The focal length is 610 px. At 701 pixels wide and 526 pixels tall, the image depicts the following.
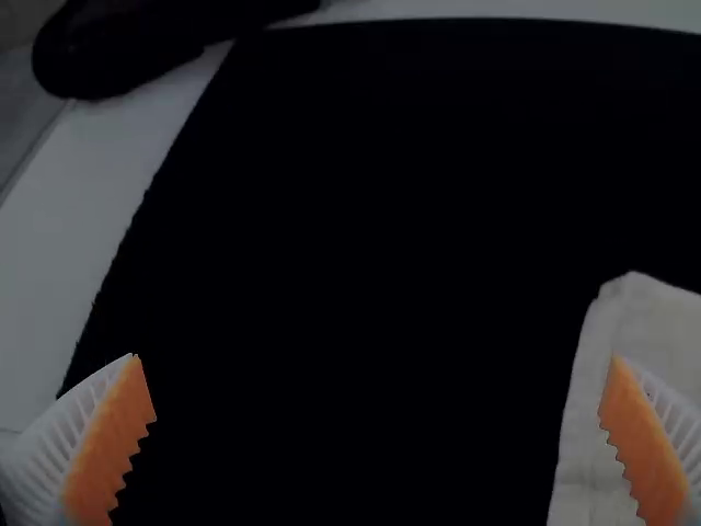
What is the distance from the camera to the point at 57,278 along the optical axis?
0.407m

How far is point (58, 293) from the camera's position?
39.5cm

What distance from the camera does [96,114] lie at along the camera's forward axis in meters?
0.613

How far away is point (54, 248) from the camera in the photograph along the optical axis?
0.437m

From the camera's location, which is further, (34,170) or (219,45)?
(219,45)

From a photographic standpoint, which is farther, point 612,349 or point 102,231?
point 102,231

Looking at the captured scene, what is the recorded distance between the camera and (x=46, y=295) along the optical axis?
39.6 cm

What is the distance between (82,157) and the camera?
54.3 cm

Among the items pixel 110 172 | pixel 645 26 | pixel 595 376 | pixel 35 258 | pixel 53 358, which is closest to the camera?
pixel 595 376

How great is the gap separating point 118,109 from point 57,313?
12.78 inches

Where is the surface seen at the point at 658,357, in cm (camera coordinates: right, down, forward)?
(15.4, 4.7, 30.1)

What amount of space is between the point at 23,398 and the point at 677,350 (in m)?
0.413

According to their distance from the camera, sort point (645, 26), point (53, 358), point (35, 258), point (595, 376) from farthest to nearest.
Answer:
1. point (645, 26)
2. point (35, 258)
3. point (53, 358)
4. point (595, 376)

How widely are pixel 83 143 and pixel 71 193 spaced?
0.102 metres

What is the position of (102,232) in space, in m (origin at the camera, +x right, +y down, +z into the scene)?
(-0.227, -0.033, 0.442)

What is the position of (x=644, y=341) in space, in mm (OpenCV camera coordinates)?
(147, 38, 309)

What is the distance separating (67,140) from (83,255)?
236 millimetres

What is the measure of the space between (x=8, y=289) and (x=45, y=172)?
17.9cm

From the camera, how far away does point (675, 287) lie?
1.086ft

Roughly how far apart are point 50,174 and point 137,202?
0.156 metres

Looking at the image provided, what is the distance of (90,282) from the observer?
400 millimetres

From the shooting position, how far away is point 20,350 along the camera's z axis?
360 millimetres

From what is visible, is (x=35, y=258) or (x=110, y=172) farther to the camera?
(x=110, y=172)
